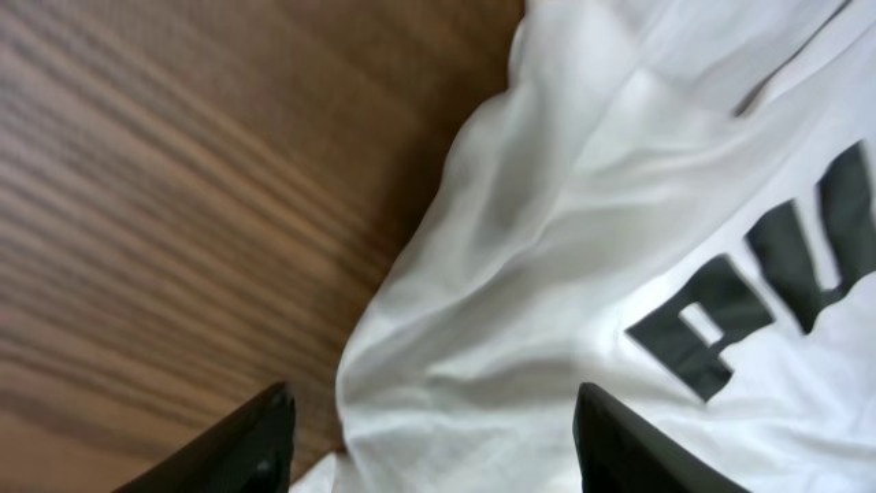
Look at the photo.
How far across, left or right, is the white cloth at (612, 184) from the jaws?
57 millimeters to the right
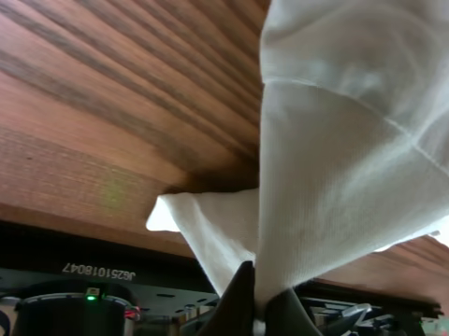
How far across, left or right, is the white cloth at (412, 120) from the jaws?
72 millimeters to the right
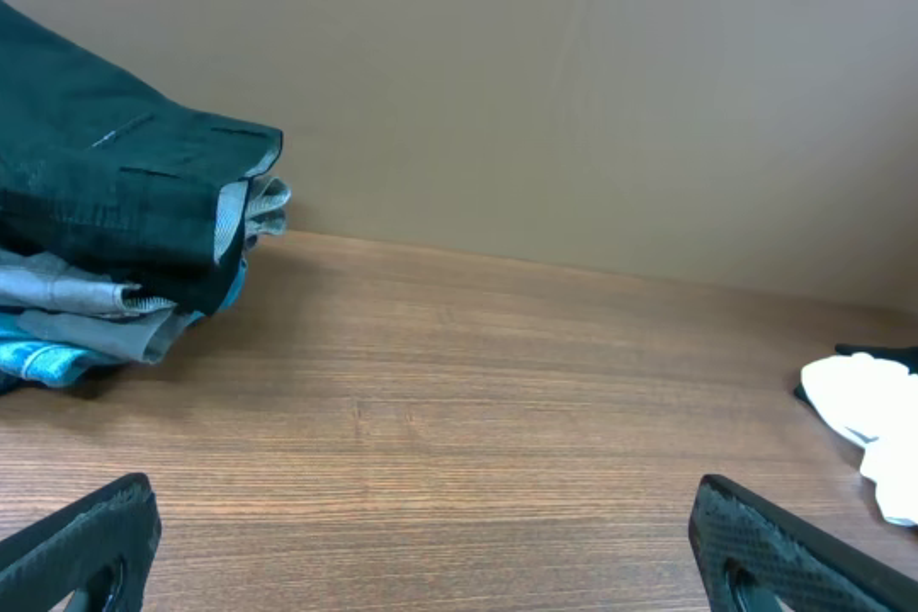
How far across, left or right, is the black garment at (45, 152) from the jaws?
201 millimeters to the left
